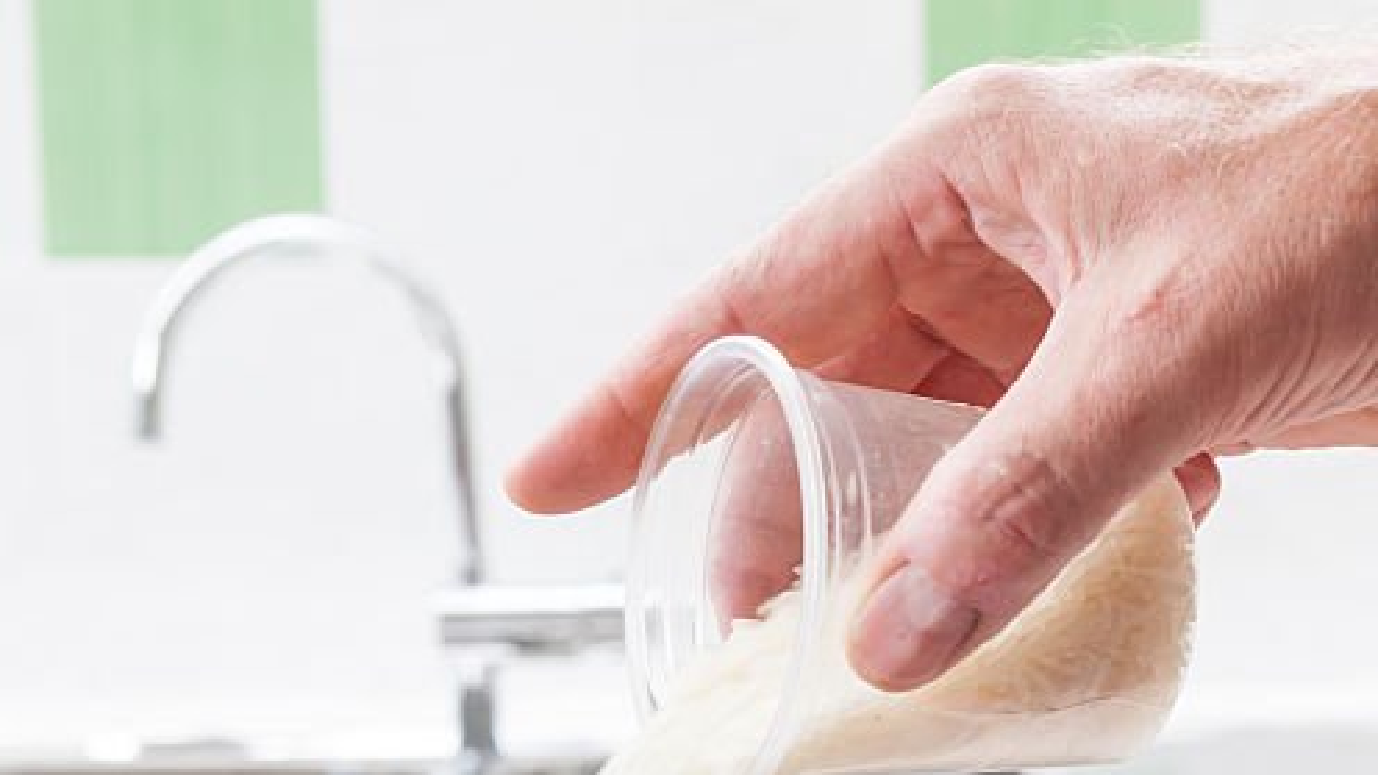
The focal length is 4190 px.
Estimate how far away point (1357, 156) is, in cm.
120.8
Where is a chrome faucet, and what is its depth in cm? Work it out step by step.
Pixel: (465, 590)
Endpoints: (226, 231), (534, 654)
Apparent size = √((534 − 226)² + (654 − 231)²) = 523 px
Real size ≈ 26.9 cm
Depth = focal length × real size / apparent size = 4190 × 26.9 / 523 = 215.5 cm
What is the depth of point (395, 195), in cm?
237.9
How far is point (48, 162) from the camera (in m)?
2.367
